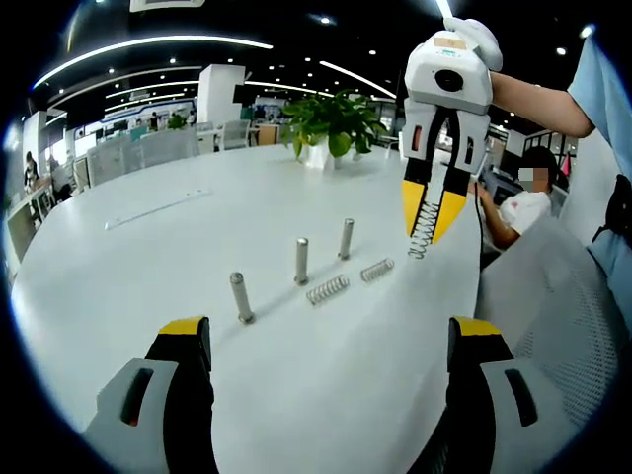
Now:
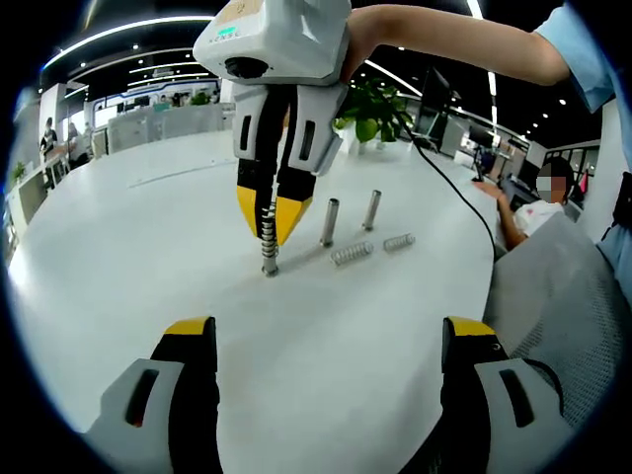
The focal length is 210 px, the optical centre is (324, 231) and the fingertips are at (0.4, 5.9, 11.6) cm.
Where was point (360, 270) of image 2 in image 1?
[338, 305]
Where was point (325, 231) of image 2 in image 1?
[298, 269]
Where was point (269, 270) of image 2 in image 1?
[245, 317]
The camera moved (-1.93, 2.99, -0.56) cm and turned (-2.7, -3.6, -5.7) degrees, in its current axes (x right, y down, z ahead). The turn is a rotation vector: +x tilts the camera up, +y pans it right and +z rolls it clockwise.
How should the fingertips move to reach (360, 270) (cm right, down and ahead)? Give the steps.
In image 1: (338, 305)
Lens distortion: too large to triangulate
Depth by eye ≈ 22.4 cm
Right of the camera ≈ 3.9 cm
Down from the camera ≈ 4.4 cm
Offset = (right, down, depth) - fingertips = (3.9, 4.4, 22.4) - (0.4, 5.9, 11.6) = (3.5, -1.5, 10.8) cm
Between the fingers? no
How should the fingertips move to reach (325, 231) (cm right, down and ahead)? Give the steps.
In image 1: (298, 269)
Lens distortion: small
Corrected for the turn = (298, 269) rotated by (2.7, 3.6, 5.7) degrees = (308, 257)
Parallax in y = 257 - 231 = 26 px
Pixels from centre = 257 - 231 = 26 px
Depth = (focal length · move down - pixels from centre · move ahead) / parallax = (210 · 2.99 - 26 · (-0.56)) / 26 = (627.9 - (-14.56)) / 26 = 642.46 / 26 = 24.7 cm
Right of the camera = (x - centre x) · depth / focal length = (325 - 324) · 24.7 / 210 = 0.1 cm
Down from the camera = (y - centre y) · depth / focal length = (231 - 231) · 24.7 / 210 = 0.0 cm
Offset = (right, down, depth) - fingertips = (0.1, 0.0, 24.7) - (0.4, 5.9, 11.6) = (-0.3, -5.9, 13.1) cm
Between the fingers? no
